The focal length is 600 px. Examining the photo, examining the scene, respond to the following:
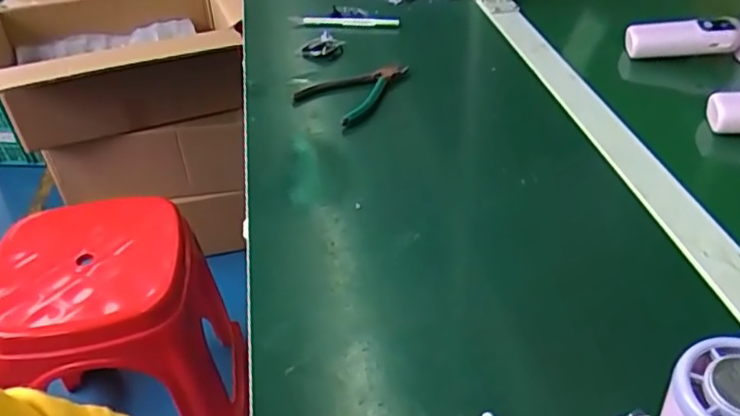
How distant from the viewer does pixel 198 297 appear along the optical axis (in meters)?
1.115

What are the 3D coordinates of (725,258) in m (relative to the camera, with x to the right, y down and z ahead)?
(0.238, 0.034, 0.402)

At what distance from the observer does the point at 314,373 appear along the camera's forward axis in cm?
35.5

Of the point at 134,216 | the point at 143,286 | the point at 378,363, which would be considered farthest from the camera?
the point at 134,216

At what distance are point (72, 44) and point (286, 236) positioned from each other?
116.5cm

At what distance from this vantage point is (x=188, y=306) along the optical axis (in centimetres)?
109.7

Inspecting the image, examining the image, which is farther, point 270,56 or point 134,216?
point 134,216

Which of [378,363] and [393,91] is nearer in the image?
[378,363]

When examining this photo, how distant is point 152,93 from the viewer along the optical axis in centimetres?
108.5

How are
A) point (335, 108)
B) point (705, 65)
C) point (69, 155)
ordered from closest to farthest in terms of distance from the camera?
point (335, 108) → point (705, 65) → point (69, 155)

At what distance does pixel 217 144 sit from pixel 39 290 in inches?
22.48

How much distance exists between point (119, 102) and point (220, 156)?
29.9 cm

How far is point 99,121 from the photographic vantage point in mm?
1133

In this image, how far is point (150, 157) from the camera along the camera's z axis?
4.448ft

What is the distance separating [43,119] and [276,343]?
0.936 meters

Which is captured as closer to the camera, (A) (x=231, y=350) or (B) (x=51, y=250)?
(B) (x=51, y=250)

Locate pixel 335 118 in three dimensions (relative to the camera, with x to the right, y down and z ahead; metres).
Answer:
(-0.032, -0.084, 0.564)

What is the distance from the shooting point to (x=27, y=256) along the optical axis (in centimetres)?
88.1

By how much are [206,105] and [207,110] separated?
0.095 ft

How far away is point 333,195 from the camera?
18.88 inches

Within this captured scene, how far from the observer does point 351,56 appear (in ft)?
2.219

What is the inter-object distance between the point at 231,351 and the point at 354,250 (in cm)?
85.8

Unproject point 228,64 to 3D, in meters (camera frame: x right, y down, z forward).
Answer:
(-0.250, -0.254, 1.064)
